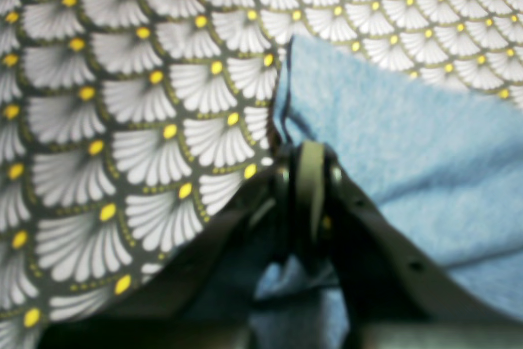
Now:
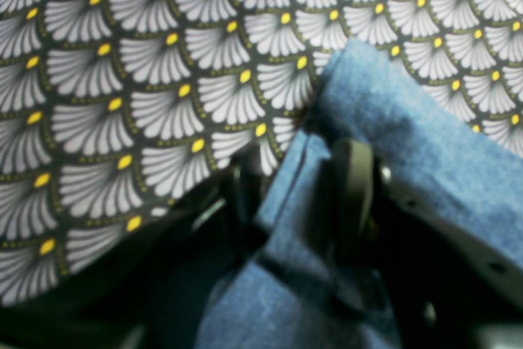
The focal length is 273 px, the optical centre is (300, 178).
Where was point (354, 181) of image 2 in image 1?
moved
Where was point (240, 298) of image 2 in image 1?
out of view
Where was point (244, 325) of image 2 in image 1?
out of view
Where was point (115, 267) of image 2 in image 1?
on the gripper
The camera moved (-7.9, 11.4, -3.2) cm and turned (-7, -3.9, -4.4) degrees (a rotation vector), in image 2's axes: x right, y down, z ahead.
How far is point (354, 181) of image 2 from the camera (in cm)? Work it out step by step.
Same point in image 1: it moved, so can't triangulate
Depth ≈ 9.3 cm
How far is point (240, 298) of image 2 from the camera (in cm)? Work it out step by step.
Same point in image 1: out of view, so can't triangulate
Depth ≈ 9.8 cm
